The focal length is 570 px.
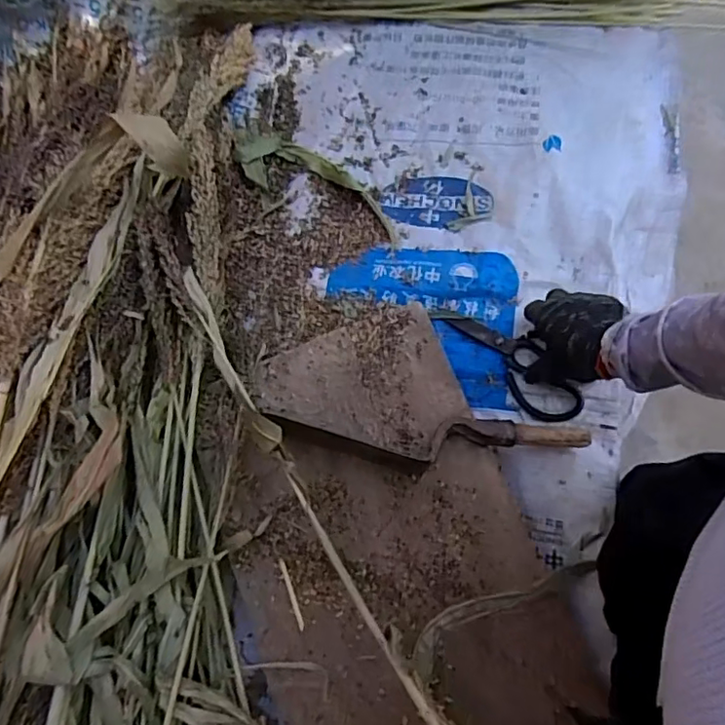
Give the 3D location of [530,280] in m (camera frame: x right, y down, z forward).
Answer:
(0.206, -0.101, 0.704)

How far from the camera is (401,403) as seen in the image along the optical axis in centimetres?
64.4

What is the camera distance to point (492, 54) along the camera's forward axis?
2.582 feet

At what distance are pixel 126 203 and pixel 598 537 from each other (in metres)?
0.657

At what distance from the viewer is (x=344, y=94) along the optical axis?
791 millimetres

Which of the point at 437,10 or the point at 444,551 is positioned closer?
the point at 444,551

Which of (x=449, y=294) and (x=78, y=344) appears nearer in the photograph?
(x=78, y=344)

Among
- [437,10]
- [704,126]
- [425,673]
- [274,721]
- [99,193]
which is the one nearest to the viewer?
[425,673]

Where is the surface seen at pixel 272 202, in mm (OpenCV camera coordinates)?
(-118, -210, 752)

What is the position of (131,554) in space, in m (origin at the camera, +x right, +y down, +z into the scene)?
(-0.232, 0.193, 0.576)

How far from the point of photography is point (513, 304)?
2.282ft

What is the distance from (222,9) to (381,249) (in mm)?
430

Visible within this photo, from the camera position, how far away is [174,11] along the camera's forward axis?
82.0 centimetres

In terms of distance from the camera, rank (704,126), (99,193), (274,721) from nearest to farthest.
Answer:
(274,721) < (99,193) < (704,126)

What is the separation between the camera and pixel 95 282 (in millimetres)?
649

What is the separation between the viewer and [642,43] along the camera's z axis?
0.789 meters

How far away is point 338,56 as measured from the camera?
81.2 centimetres

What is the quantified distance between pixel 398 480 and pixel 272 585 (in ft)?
0.556

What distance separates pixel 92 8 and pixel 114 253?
0.456 meters

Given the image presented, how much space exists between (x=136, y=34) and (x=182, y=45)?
0.291 ft

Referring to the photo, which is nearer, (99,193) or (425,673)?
(425,673)

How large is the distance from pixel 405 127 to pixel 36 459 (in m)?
0.599

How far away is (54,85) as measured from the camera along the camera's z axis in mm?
790
